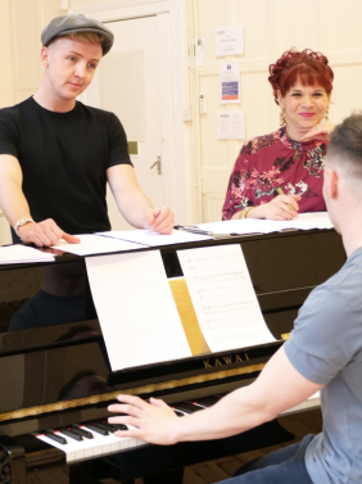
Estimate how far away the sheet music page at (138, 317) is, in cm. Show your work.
Edge pixels: (124, 253), (153, 364)
True size ≈ 28.9 cm
Apparent size = sqrt((153 - 124)^2 + (364 - 253)^2) = 115 px
Focal length ≈ 720 px
Distance = focal length * true size / apparent size = 720 * 28.9 / 115 = 180.9 cm
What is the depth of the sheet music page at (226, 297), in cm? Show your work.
Edge pixels: (203, 247), (241, 348)
True size ≈ 28.9 cm
Apparent size = sqrt((241 - 203)^2 + (348 - 247)^2) = 108 px
Distance = focal length * true size / apparent size = 720 * 28.9 / 108 = 192.7 cm
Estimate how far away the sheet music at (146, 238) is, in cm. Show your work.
Edge pixels: (96, 234), (210, 237)
True size ≈ 32.4 cm
Apparent size = sqrt((210 - 96)^2 + (237 - 234)^2) = 114 px
Distance = focal length * true size / apparent size = 720 * 32.4 / 114 = 204.6 cm
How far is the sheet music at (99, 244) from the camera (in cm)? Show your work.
Edge pixels: (53, 246), (147, 246)
True size ≈ 25.3 cm
Apparent size = 147 - 53 = 94 px
Distance = focal length * true size / apparent size = 720 * 25.3 / 94 = 193.8 cm
